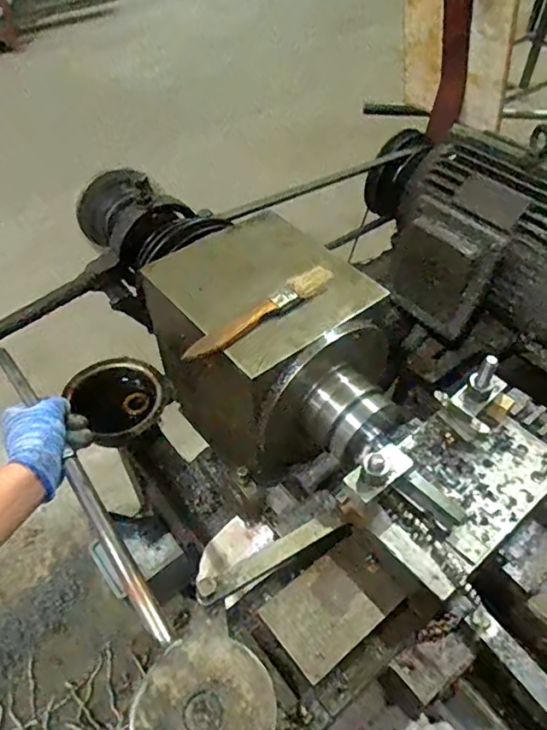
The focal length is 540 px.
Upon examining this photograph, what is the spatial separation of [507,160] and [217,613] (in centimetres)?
59.4

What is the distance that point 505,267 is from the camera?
624mm

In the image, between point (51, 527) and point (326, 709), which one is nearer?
point (326, 709)

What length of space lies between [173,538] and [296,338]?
36.9 centimetres

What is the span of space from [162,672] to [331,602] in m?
0.14

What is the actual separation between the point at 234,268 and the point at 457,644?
36.3 centimetres

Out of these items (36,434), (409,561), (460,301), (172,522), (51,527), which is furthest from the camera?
(51,527)

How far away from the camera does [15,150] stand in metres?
0.84

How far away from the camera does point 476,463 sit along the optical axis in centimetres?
46.7

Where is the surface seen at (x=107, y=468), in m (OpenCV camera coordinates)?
(-0.429, 0.266, 1.389)

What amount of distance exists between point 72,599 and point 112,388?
79.6cm

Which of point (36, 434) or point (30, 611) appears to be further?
point (30, 611)

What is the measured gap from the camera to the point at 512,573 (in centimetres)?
46.1

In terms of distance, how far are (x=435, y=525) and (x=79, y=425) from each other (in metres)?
0.40

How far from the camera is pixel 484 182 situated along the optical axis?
636 mm

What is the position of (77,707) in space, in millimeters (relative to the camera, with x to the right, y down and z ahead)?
(-415, 723, 1137)

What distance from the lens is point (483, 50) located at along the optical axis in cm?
79.4

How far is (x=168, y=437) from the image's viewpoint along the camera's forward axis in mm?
711

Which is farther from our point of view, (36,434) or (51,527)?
(51,527)

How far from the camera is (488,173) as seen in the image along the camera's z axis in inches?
25.26

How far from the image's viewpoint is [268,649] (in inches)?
16.77

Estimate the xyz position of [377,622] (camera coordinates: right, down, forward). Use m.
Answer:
(0.081, 0.201, 0.421)

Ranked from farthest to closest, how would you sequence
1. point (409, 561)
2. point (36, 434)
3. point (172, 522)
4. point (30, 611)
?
point (30, 611) → point (172, 522) → point (36, 434) → point (409, 561)
